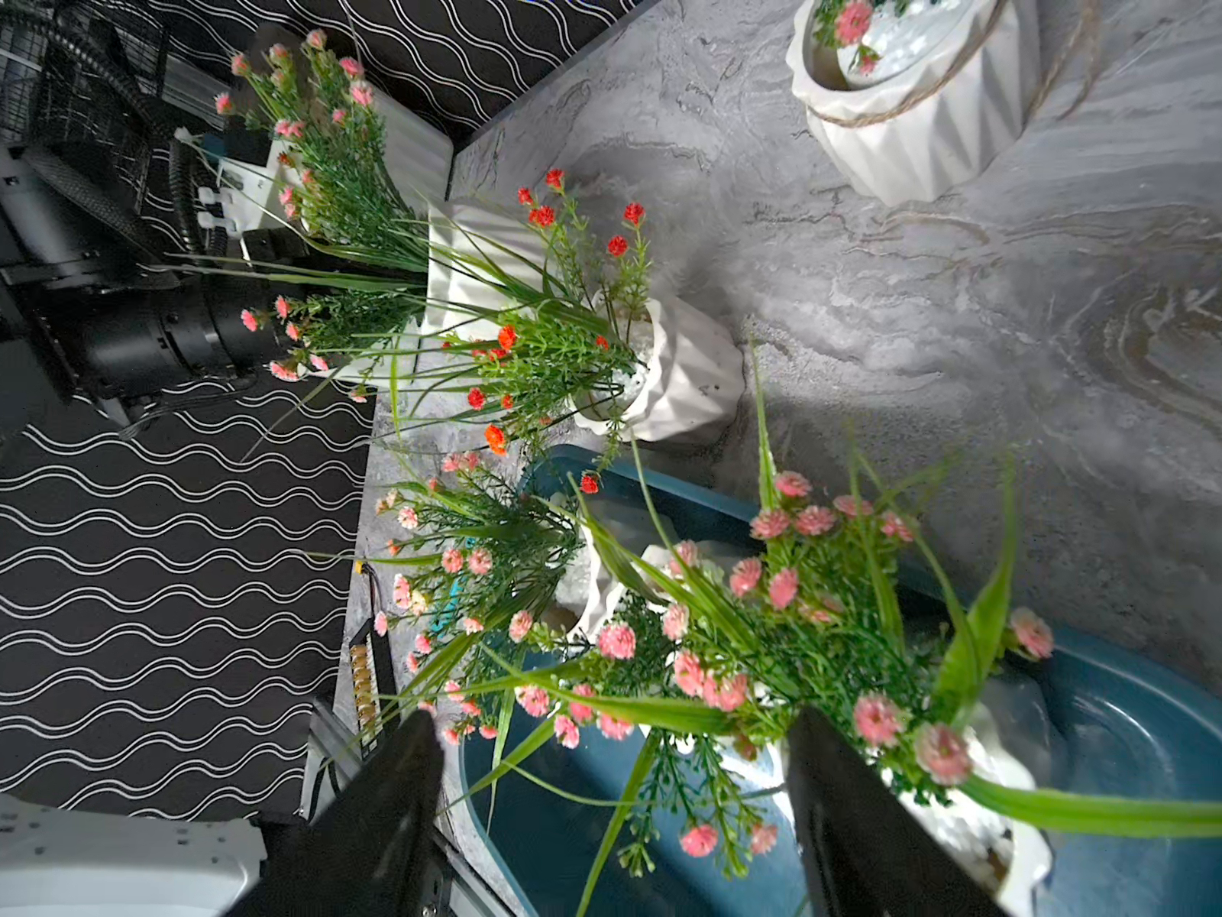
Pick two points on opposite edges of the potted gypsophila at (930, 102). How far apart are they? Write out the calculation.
Physical span ≈ 9.9 cm
Edge pixels: (802, 102), (1030, 102)
Span in the image = 1030 − 802 = 228 px
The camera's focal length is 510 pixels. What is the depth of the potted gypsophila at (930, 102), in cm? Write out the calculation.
Depth = focal length × physical span / span in the image = 510 × 9.9 / 228 = 22.1 cm
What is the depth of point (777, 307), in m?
0.31
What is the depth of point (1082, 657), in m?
0.15
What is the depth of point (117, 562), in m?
0.59
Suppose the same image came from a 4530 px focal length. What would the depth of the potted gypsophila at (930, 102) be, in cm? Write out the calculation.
Depth = focal length × physical span / span in the image = 4530 × 9.9 / 228 = 196.7 cm
